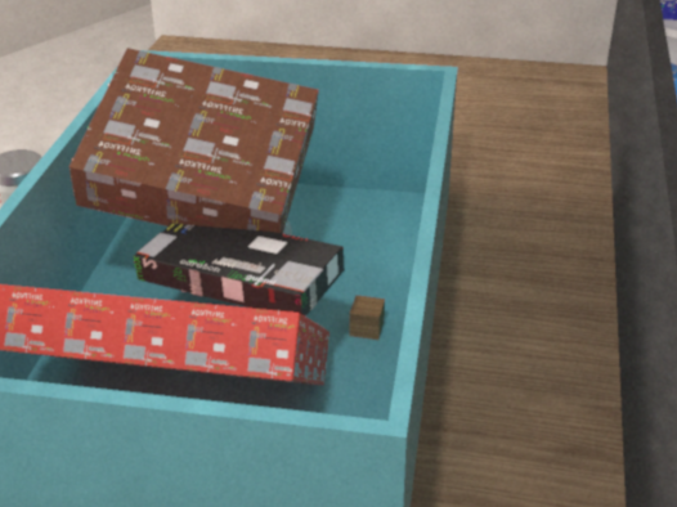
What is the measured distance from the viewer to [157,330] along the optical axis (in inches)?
30.20

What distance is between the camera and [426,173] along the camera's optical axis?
3.946ft

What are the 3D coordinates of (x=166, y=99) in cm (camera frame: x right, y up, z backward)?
(-17.2, 15.4, -96.2)

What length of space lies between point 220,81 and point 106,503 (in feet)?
1.467

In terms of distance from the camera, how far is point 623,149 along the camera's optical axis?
1142 millimetres

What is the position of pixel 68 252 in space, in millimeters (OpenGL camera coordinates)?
(-286, 1, -1016)

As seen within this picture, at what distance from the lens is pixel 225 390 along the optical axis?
3.039ft

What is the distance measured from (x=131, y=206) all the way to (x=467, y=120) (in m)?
0.615

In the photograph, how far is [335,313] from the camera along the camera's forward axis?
40.26 inches

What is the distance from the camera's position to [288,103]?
3.207 feet

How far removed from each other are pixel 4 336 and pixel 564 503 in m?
0.485

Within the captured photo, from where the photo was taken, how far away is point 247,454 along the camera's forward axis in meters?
0.681

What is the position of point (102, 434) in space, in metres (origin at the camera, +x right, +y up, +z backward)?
(-0.171, -0.131, -0.694)

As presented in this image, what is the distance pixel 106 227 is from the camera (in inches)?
43.90

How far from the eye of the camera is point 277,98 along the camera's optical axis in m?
0.980
